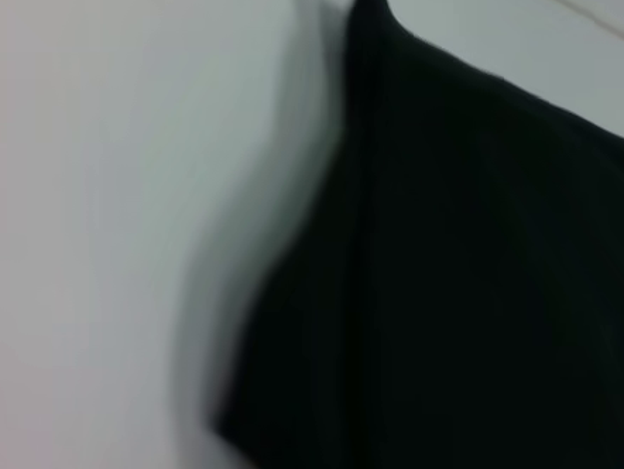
greater camera distance (the point at x=157, y=295, the point at x=394, y=202):
point at x=394, y=202
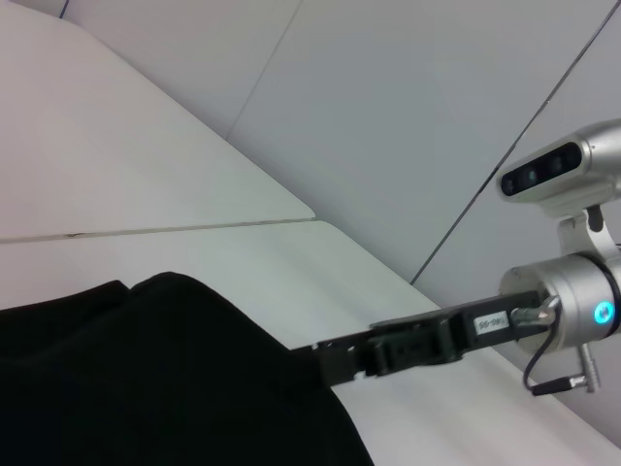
greater camera distance (the point at x=376, y=421, the point at x=353, y=444):
point at x=376, y=421
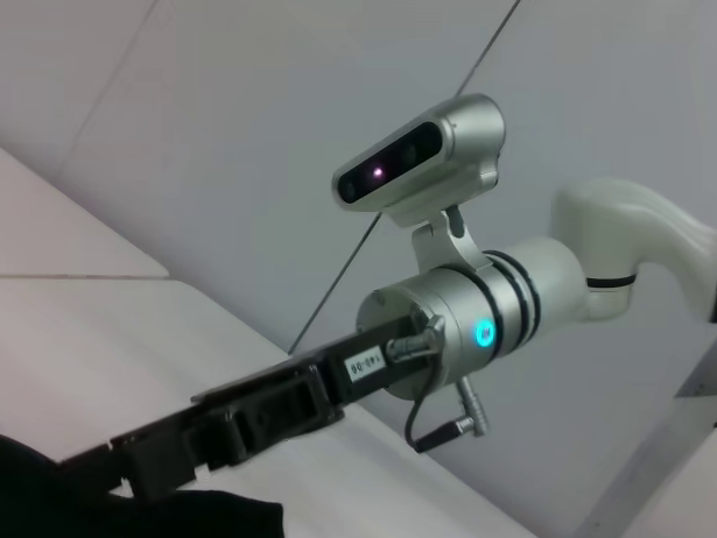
greater camera distance (the shirt seen at x=107, y=523, the point at x=620, y=158):
point at x=620, y=158
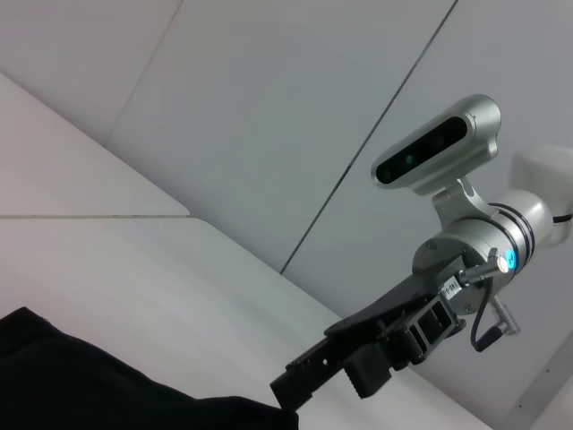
greater camera distance (the point at x=99, y=214, the point at x=232, y=165):
point at x=232, y=165
